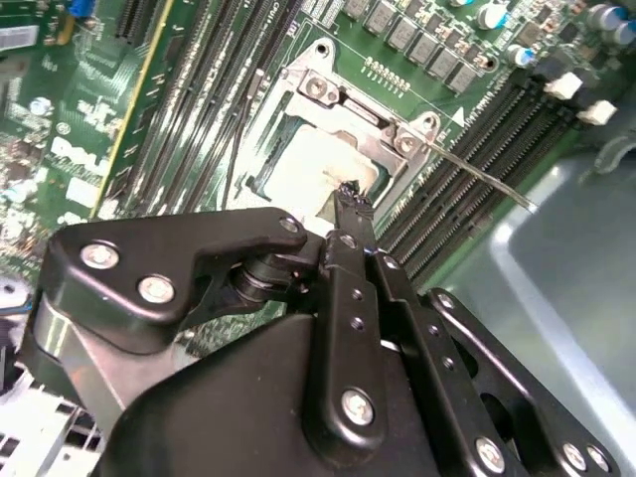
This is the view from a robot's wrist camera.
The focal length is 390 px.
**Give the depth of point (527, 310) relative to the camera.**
around 16.4 cm

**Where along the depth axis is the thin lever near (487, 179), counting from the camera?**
around 18.4 cm

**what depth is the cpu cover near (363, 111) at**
around 16.7 cm

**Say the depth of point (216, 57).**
around 15.8 cm

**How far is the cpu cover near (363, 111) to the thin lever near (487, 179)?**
around 6.8 cm

